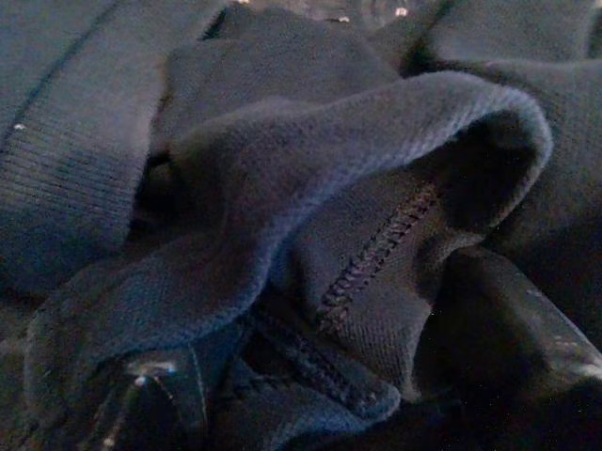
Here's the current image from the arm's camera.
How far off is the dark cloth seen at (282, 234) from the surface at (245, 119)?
0.020 m
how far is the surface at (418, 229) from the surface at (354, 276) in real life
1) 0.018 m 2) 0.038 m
1)
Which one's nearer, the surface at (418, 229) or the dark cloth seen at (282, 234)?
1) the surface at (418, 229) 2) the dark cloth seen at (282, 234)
2)
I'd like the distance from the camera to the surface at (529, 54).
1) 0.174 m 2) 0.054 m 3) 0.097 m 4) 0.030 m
3)
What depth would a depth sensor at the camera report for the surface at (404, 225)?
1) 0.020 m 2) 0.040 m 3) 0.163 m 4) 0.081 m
4)
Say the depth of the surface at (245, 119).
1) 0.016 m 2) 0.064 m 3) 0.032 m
2)
